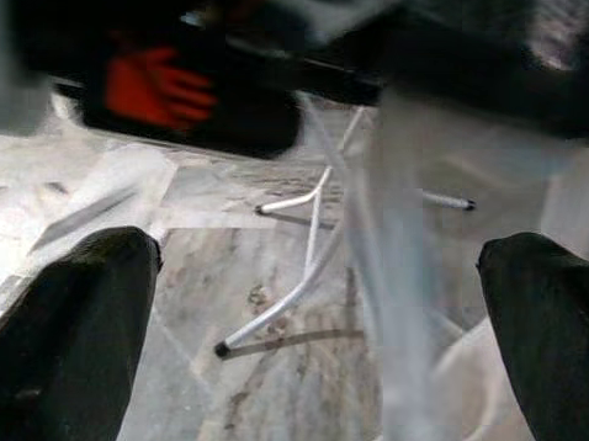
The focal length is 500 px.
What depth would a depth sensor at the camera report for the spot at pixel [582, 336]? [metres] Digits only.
0.067

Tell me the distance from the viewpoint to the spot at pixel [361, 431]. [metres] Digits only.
0.871

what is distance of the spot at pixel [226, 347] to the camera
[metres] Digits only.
1.023

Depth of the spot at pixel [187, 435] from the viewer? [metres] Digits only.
0.900

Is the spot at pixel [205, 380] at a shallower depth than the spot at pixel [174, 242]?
yes

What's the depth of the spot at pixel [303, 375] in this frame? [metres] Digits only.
0.972

